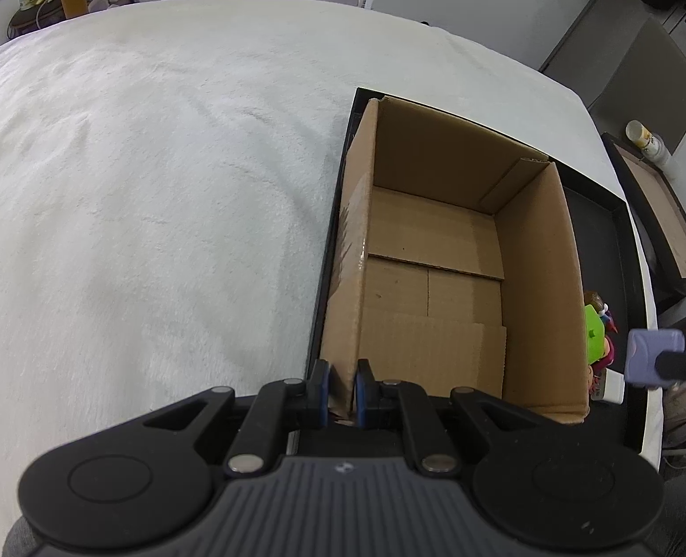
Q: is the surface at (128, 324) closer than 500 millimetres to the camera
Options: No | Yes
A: Yes
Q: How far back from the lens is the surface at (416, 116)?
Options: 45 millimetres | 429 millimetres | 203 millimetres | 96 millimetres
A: 203 millimetres
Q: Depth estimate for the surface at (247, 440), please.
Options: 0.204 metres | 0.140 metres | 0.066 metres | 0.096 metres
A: 0.066 metres
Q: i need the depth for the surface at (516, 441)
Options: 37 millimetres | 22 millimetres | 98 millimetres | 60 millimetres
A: 60 millimetres
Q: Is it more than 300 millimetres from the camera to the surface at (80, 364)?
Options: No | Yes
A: No
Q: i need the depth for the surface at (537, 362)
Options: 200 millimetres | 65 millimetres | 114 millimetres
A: 200 millimetres
